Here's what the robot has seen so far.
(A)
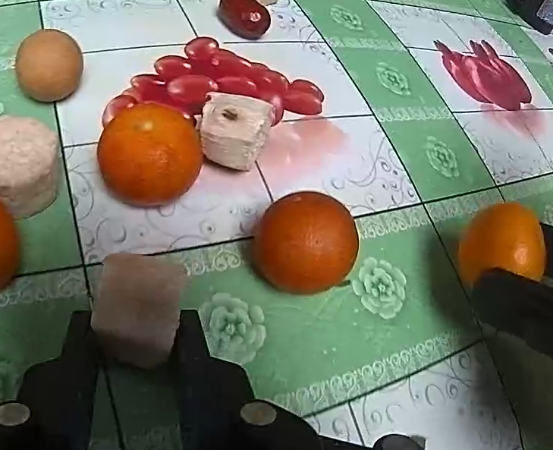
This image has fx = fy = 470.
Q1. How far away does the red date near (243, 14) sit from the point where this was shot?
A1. 19.6 centimeters

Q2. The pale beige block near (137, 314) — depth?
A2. 10.7 centimeters

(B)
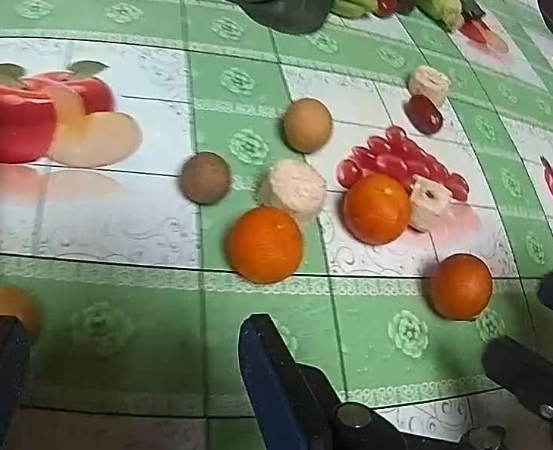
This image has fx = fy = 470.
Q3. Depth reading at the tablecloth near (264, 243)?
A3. 17.9 centimeters

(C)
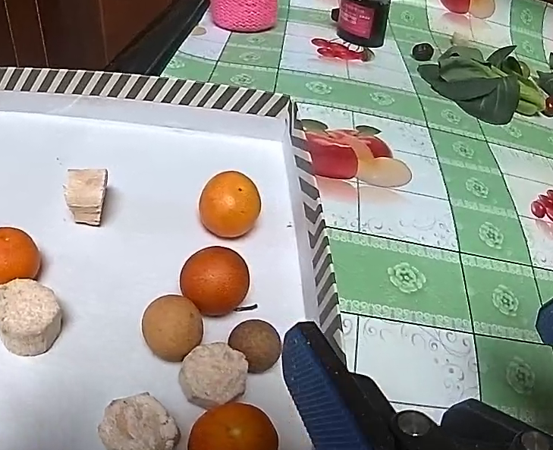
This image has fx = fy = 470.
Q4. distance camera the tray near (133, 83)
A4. 28.6 centimeters

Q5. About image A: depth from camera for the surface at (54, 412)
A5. 7.4 centimeters

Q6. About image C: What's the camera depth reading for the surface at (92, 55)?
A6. 134.2 centimeters

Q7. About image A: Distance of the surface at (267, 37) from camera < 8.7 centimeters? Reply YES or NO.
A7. NO

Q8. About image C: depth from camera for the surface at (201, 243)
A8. 24.1 centimeters

